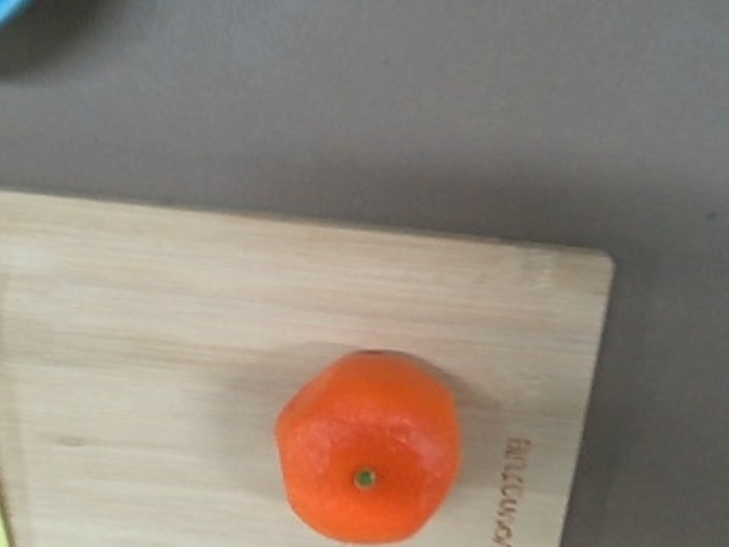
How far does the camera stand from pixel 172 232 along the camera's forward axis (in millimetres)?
342

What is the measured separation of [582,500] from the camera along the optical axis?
0.38 meters

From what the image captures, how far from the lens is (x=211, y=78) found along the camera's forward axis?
342mm

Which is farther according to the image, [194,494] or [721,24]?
[194,494]

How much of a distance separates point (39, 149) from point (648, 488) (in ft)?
1.01

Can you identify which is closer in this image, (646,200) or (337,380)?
(337,380)

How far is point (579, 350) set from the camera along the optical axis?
1.149ft

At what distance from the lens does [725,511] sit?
0.38m

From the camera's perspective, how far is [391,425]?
303 millimetres

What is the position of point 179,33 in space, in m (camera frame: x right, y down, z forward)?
(-0.074, -0.095, 0.338)

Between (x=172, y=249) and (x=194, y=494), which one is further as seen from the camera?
(x=194, y=494)

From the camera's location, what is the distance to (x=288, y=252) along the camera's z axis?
0.34 metres

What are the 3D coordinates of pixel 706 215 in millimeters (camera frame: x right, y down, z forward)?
(145, -24, 351)

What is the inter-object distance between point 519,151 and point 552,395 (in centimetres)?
10.5

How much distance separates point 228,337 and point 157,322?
3.0 cm

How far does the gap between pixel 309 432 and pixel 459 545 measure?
114mm

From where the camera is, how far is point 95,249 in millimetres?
344

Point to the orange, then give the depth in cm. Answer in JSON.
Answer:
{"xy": [365, 447], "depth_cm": 30.3}
